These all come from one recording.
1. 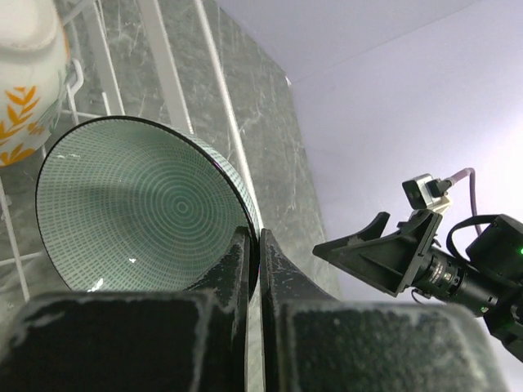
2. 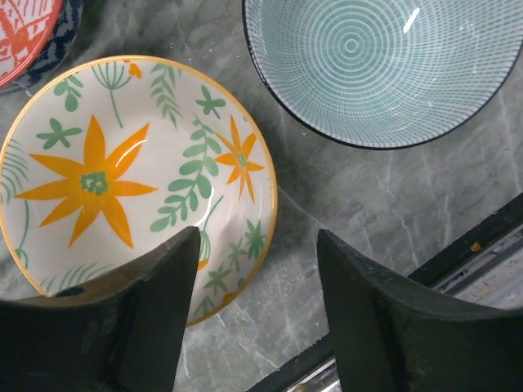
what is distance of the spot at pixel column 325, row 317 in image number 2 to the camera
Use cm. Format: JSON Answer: {"answer_cm": 19.9}
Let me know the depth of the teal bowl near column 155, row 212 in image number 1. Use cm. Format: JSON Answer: {"answer_cm": 18.2}
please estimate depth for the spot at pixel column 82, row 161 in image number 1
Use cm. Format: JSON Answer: {"answer_cm": 15.5}
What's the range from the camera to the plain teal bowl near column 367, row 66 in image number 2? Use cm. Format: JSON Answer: {"answer_cm": 17.0}
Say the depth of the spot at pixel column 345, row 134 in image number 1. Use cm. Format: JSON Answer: {"answer_cm": 84.9}
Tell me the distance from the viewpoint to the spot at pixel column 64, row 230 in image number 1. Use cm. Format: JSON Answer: {"answer_cm": 16.2}
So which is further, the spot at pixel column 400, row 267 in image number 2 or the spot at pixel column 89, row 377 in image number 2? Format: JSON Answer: {"answer": "spot at pixel column 400, row 267 in image number 2"}
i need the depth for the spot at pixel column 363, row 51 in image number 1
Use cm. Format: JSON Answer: {"answer_cm": 82.8}
